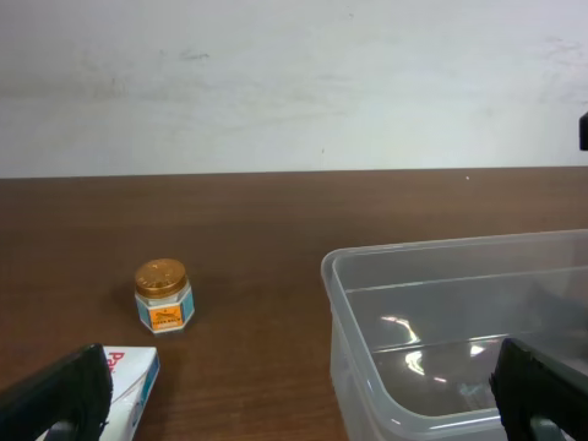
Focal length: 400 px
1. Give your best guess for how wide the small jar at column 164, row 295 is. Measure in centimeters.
4.2 centimeters.
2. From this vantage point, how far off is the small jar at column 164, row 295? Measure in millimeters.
305 millimeters.
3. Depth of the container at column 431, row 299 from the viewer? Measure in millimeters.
296 millimeters.
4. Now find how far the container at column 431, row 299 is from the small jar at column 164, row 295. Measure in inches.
8.0 inches.
